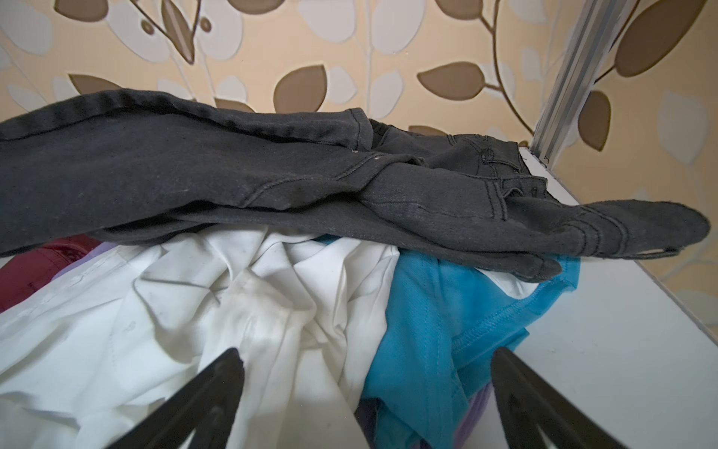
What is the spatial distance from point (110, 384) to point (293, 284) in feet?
0.301

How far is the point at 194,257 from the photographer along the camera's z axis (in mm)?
162

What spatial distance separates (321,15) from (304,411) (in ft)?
1.397

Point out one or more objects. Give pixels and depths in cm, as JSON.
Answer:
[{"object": "dark grey garment", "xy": [233, 167], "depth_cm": 14.0}, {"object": "white shirt", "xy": [195, 311], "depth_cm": 14.1}]

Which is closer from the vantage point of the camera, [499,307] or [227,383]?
[227,383]

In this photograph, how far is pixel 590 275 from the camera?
0.241 m

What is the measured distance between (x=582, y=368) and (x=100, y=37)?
2.106 ft

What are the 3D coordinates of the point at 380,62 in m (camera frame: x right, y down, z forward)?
(0.026, -0.227, 0.389)

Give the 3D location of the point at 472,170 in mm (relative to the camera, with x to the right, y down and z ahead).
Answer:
(145, -61, 335)

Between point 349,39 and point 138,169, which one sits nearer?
point 138,169

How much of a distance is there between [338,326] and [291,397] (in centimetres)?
4.1

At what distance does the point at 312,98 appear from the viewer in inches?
16.36

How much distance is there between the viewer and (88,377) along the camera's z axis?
0.435ft

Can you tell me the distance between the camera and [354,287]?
0.164 m

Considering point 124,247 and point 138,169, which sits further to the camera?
point 124,247

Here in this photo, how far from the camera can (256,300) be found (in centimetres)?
11.8

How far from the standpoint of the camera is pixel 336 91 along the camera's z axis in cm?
41.1

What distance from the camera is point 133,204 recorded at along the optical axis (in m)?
0.125
